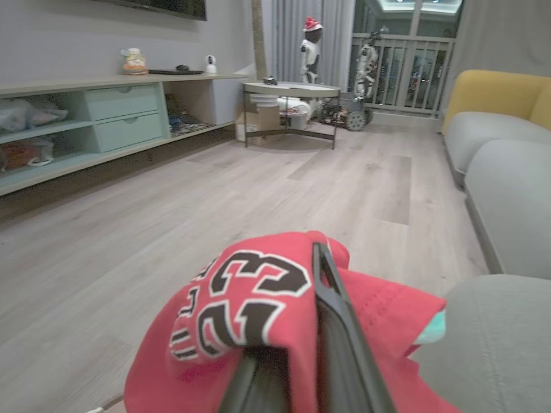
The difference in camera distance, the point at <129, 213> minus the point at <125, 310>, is 0.5 m.
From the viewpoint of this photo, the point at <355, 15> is 3.5 m away.
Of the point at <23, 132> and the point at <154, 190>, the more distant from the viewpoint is the point at <154, 190>.
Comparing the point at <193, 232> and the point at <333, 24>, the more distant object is the point at <333, 24>.
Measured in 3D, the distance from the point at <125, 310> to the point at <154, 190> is 0.9 m.
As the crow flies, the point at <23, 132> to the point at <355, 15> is 3.7 m.
